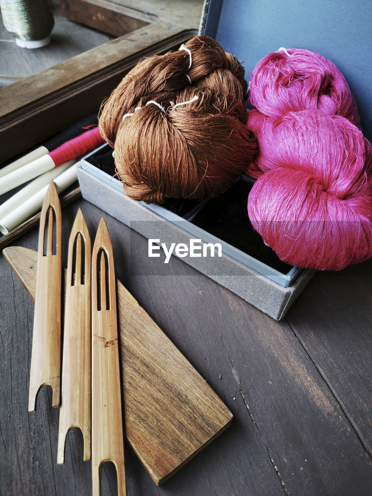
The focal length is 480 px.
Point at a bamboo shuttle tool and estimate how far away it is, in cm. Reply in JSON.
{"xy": [77, 339], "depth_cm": 38.6}
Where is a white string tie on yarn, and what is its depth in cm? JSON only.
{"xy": [140, 107], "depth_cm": 41.8}
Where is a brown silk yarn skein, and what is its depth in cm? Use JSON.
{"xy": [179, 123], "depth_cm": 40.7}
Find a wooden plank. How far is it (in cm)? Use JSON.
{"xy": [154, 377], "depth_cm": 37.6}
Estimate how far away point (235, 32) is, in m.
0.569
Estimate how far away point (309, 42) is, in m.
0.515
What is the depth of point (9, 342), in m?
0.400
